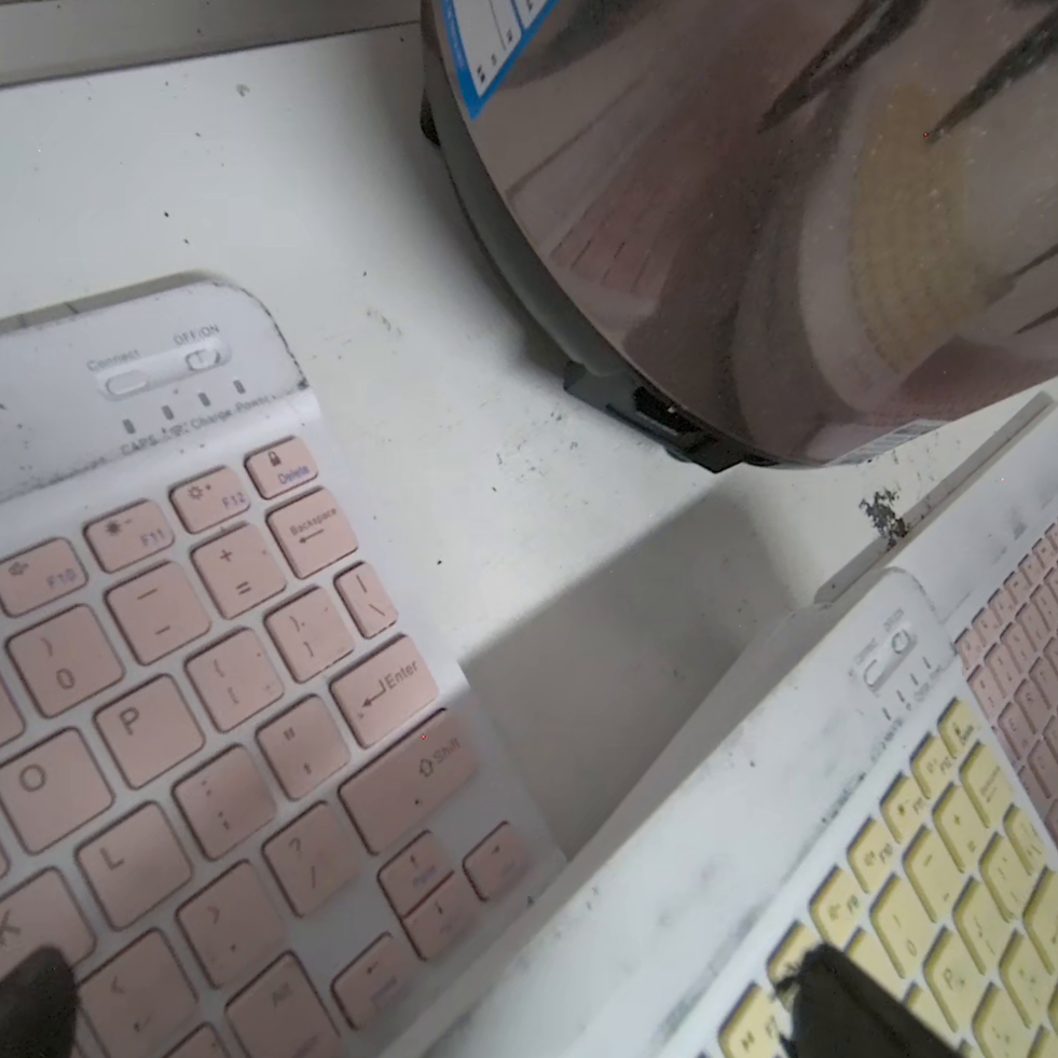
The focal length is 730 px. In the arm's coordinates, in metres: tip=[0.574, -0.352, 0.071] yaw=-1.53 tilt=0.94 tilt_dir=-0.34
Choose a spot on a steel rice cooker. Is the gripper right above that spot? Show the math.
Steel rice cooker: pixel (914, 159)
Spot straight below the gripper: (322, 952)
Gap right in the image ≈ 0.063 m
Gap up in the image ≈ 0.114 m
Image right, in the arm's axes = (cos(yaw), sin(yaw)) = (cos(-1.53), sin(-1.53)) = (0.041, -0.999)
Image up, in the arm's axes = (-sin(yaw), cos(yaw)) = (0.999, 0.041)
Move = gap right * image right + gap up * image up = 0.063 * (0.041, -0.999) + 0.114 * (0.999, 0.041) = (0.116, -0.058) m
Goal = tip + move = (0.574, -0.352) + (0.116, -0.058) = (0.690, -0.410) m
Length of the move = sqrt(0.116^2 + (-0.058)^2) = 0.130 m
Lined up (within 0.02 m)? 0.130 >= 0.02, so no
